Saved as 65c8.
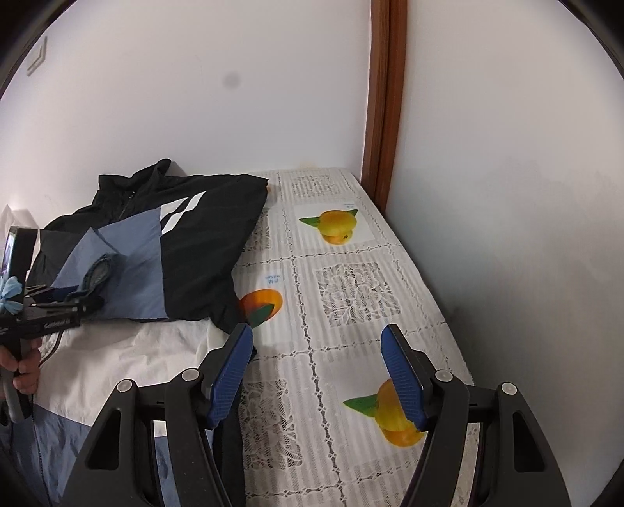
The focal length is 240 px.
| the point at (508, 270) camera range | 21.9 cm |
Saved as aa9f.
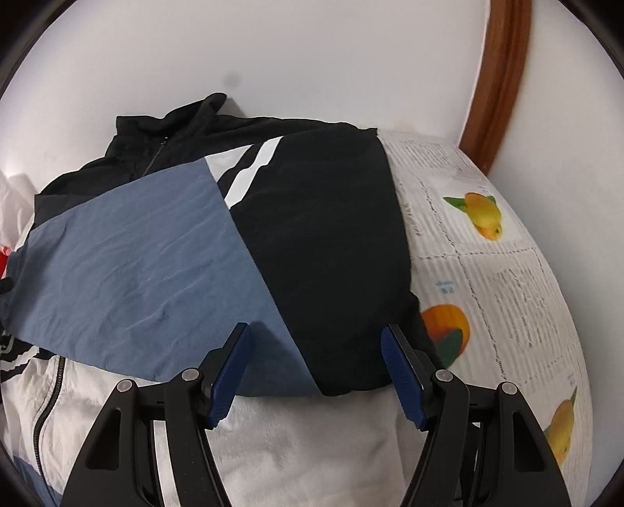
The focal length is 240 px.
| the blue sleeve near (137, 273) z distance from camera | 14.8 cm |
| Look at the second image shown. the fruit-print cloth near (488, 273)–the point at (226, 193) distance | 23.3 cm |
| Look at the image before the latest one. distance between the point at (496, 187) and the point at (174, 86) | 55.2 cm |
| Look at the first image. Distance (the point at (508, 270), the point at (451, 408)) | 25.5 cm |
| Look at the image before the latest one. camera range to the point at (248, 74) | 33.1 cm |
